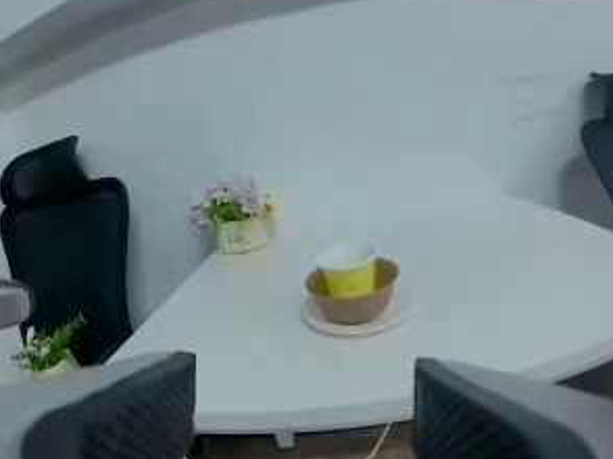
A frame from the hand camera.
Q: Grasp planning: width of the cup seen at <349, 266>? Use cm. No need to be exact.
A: 6
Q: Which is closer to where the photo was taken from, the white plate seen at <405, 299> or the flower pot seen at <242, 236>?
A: white plate
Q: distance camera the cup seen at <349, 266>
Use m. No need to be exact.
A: 0.37
